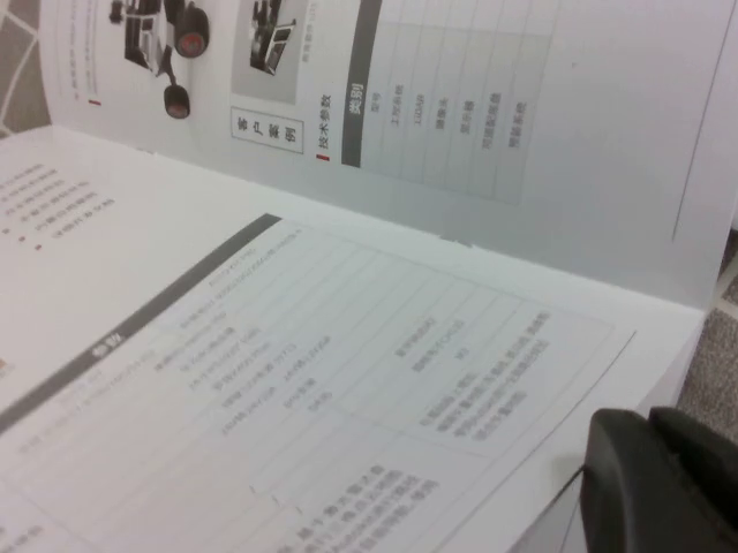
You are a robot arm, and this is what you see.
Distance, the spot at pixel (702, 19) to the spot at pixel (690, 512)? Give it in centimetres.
14.2 cm
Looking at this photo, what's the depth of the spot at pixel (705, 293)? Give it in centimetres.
18.2 cm
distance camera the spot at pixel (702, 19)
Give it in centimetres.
17.5 cm
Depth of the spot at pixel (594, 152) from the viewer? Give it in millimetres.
191 mm
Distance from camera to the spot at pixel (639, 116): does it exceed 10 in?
No
